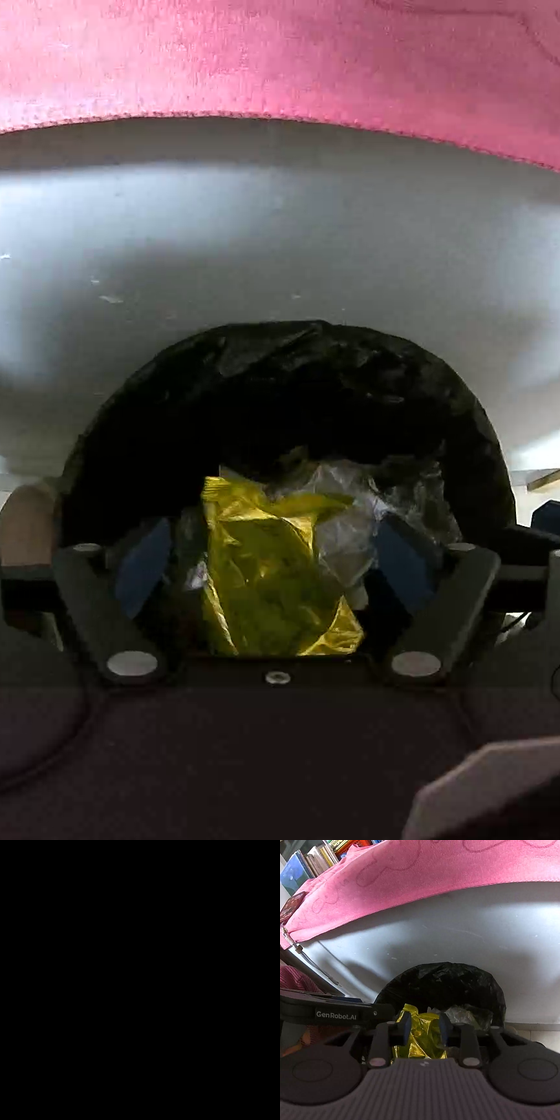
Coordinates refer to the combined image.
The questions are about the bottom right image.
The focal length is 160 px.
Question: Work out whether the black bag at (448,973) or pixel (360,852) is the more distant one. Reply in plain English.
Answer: Of the black bag at (448,973) and pixel (360,852), the more remote from the camera is pixel (360,852).

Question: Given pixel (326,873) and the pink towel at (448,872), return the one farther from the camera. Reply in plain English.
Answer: Between pixel (326,873) and the pink towel at (448,872), the greater distance from the camera belongs to pixel (326,873).

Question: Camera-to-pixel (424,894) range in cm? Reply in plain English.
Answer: As far as I can tell, pixel (424,894) is 15.6 centimetres from the camera.

